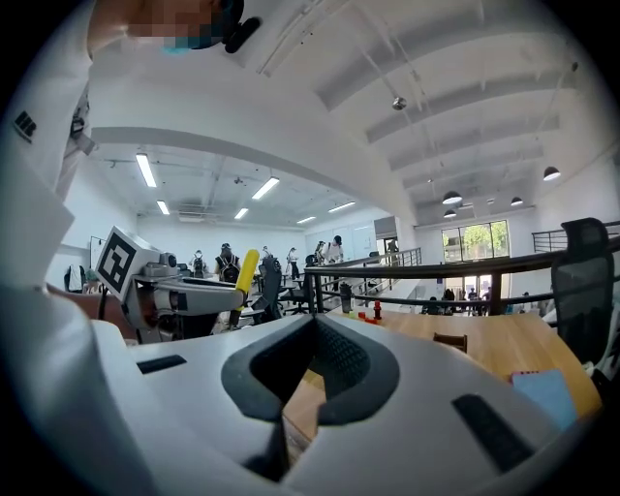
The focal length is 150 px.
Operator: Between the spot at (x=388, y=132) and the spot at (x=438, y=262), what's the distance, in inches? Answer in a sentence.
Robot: Taking depth into account, the spot at (x=388, y=132) and the spot at (x=438, y=262) are 208.1 inches apart.
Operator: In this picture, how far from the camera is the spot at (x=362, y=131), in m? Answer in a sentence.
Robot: The distance from the camera to the spot at (x=362, y=131) is 2.793 metres.
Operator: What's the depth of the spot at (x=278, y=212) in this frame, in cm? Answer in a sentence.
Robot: The spot at (x=278, y=212) sits 631.9 centimetres from the camera.
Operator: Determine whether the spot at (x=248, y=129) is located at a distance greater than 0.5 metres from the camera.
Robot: yes
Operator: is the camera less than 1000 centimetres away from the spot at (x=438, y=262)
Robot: yes
